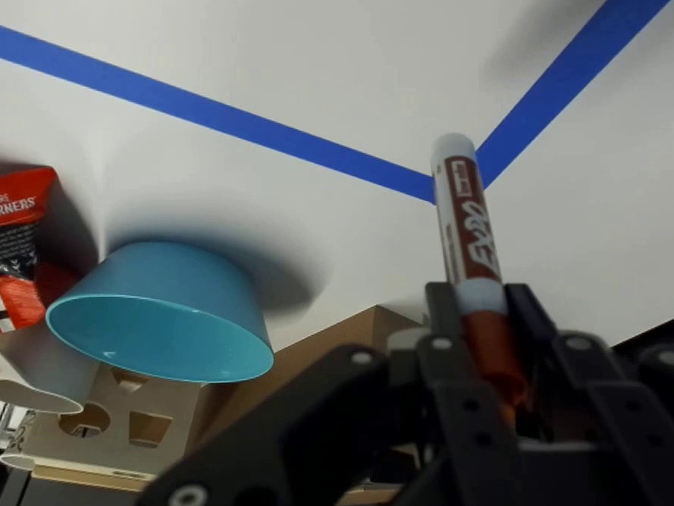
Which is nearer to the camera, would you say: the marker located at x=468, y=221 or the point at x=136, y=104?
the marker located at x=468, y=221
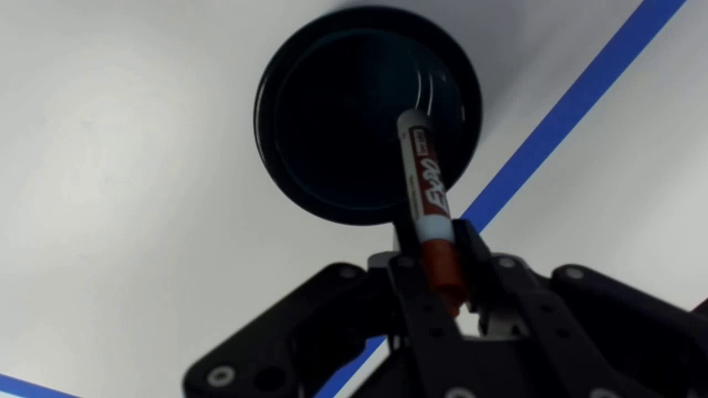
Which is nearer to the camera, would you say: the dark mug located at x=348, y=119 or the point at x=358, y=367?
the dark mug located at x=348, y=119
